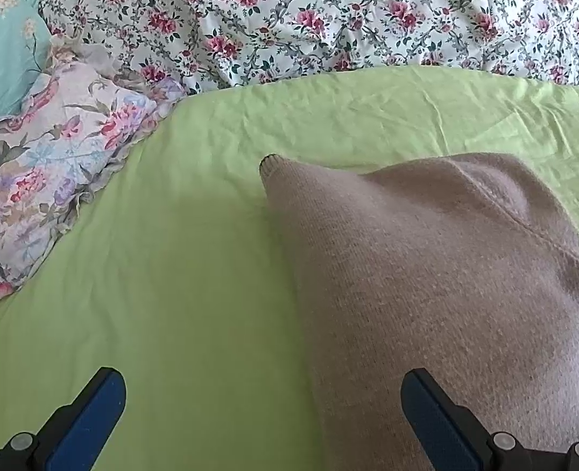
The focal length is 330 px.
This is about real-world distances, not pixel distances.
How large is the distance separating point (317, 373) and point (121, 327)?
0.187 m

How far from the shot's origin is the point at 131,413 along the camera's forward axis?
203mm

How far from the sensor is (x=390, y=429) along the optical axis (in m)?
0.130

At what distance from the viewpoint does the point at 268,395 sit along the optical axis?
0.663 feet

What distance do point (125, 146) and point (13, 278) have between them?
0.253 metres

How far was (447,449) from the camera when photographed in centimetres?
7.0

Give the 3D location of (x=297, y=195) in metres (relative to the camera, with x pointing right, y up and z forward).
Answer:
(0.006, 0.030, 0.247)

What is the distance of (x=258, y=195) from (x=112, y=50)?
41.7 cm

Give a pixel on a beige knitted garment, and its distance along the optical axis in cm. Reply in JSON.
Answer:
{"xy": [447, 300], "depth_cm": 16.2}

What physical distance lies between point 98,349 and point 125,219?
0.168 m

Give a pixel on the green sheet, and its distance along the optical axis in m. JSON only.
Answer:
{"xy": [173, 290], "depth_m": 0.281}

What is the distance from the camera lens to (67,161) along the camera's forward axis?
1.234 feet

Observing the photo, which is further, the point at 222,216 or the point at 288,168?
the point at 222,216

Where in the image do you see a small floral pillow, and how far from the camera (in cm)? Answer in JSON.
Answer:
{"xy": [39, 171], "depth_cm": 34.6}

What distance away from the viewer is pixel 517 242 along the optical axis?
19.0cm

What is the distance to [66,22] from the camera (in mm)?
403

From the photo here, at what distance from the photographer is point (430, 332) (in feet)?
0.498

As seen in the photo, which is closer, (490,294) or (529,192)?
(490,294)

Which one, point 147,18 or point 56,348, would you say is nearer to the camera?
point 56,348

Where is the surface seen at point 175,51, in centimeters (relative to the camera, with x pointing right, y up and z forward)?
(-18.1, 31.5, 47.5)
